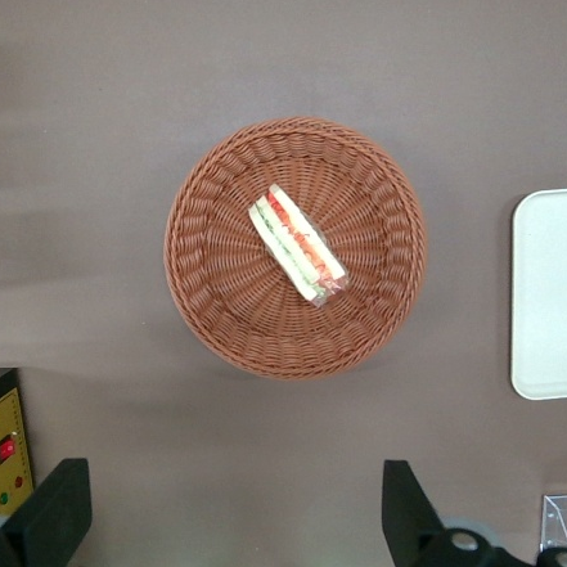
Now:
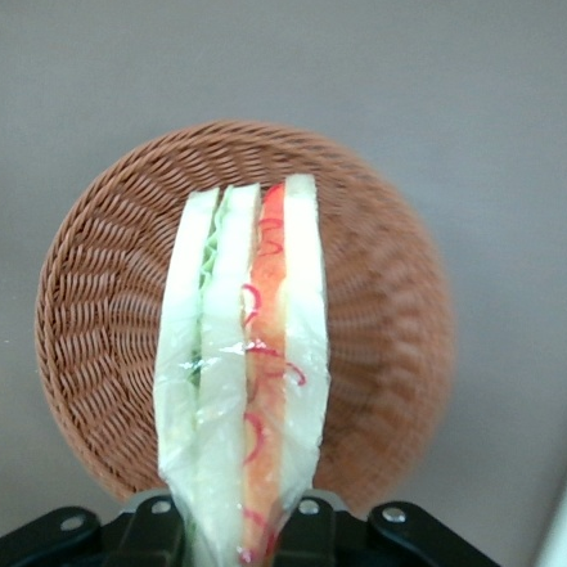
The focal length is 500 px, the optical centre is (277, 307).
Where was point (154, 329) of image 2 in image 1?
[240, 272]
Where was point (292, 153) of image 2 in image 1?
[289, 132]
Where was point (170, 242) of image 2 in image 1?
[229, 215]
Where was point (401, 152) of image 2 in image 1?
[345, 104]
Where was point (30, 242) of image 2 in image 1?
[133, 253]
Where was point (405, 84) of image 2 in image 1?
[332, 61]
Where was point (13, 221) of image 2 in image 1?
[116, 245]
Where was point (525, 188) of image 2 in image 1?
[425, 98]
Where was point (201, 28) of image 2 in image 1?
[190, 73]
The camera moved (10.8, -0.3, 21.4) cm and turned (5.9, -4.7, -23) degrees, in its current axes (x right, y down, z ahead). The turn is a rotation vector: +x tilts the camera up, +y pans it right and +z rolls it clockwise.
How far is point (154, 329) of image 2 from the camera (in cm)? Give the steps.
In image 1: (240, 272)
Lens distortion: small
With the camera's turn undone = (240, 272) rotated by (-5.9, 4.7, 23) degrees = (286, 319)
Shift in x = 286 − 154 = 132 px
Pixels from centre = 286 − 277 = 9 px
Depth = (focal length × move right − pixels from centre × move ahead) ÷ shift = (500 × 10.8 − 9 × 21.4) ÷ 132 = (5400 − 192.6) ÷ 132 = 5207.4 ÷ 132 = 39.4 cm
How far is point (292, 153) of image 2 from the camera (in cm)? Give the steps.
In image 1: (289, 132)
Lens distortion: small
With the camera's turn undone = (289, 132) rotated by (-5.9, 4.7, 23) degrees = (385, 211)
Shift in x = 385 − 292 = 93 px
Pixels from centre = 385 − 277 = 108 px
Depth = (focal length × move right − pixels from centre × move ahead) ÷ shift = (500 × 10.8 − 108 × 21.4) ÷ 93 = (5400 − 2311.2) ÷ 93 = 3088.8 ÷ 93 = 33.2 cm
